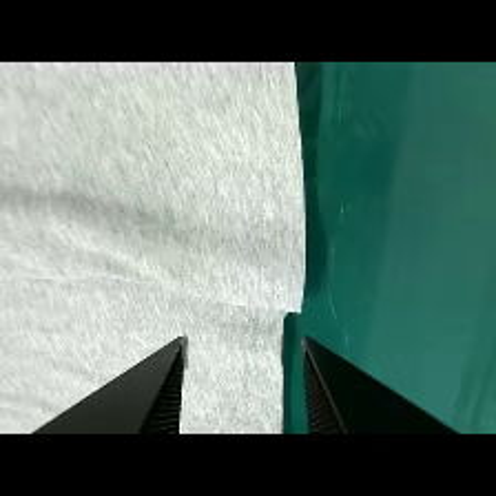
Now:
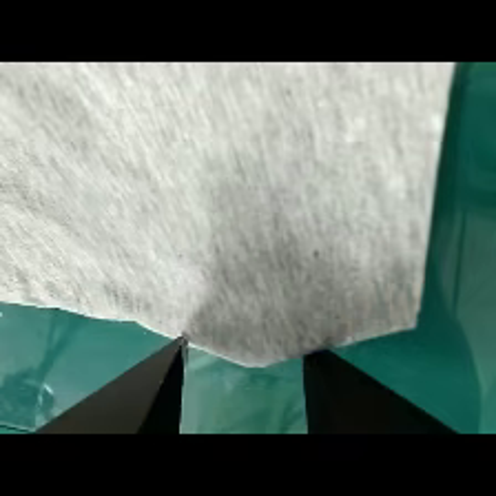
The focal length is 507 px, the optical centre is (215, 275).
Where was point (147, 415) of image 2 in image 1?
on the gripper
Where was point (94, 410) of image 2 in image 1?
on the gripper
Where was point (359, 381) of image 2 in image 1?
on the gripper
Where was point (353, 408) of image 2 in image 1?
on the gripper
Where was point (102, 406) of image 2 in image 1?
on the gripper
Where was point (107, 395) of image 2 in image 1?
on the gripper
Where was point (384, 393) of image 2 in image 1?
on the gripper
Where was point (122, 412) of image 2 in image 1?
on the gripper
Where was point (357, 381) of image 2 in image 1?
on the gripper
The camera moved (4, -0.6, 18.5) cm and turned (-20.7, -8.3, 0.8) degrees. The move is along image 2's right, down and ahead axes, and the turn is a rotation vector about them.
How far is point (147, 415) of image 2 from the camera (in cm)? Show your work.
Match in image 1: it moves with the camera, so can't triangulate
Estimated depth: about 11.7 cm
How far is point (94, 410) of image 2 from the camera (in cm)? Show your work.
Match in image 1: it moves with the camera, so can't triangulate
Estimated depth: about 11.2 cm
